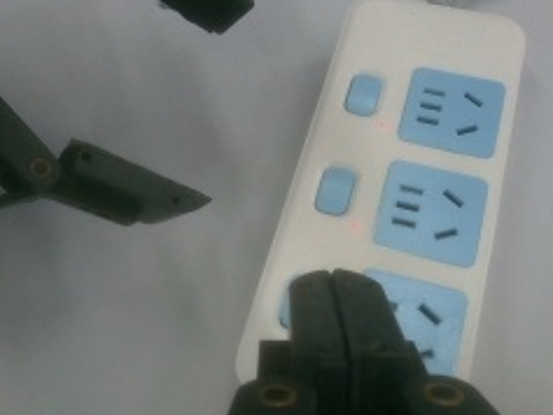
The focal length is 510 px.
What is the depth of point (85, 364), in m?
0.19
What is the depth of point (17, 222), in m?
0.21
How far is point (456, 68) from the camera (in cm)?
18.9
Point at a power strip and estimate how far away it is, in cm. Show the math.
Position in the image: (390, 208)
Edges: (292, 183), (495, 218)
Apparent size = sqrt((495 - 292)^2 + (218 - 183)^2) = 206 px
True size: about 6.9 cm
Depth = focal length * true size / apparent size = 510 * 6.9 / 206 = 17.1 cm
